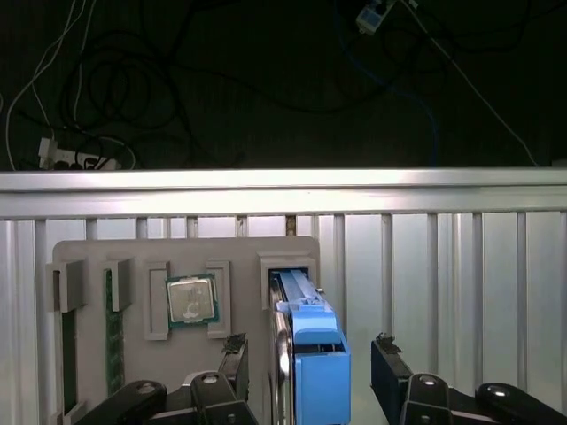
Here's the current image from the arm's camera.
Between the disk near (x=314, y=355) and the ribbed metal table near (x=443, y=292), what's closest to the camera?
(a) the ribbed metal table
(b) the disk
b
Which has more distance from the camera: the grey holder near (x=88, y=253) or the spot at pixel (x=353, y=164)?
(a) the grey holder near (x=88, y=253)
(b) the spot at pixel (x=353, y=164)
b
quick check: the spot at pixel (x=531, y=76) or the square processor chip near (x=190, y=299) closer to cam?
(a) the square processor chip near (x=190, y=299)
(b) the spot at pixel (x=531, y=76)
a
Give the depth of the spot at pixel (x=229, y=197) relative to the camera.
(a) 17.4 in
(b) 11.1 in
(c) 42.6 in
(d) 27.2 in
b
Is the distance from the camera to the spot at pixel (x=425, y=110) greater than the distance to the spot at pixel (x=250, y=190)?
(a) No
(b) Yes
b
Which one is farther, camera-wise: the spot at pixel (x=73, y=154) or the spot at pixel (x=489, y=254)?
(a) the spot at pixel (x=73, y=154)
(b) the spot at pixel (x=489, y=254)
a
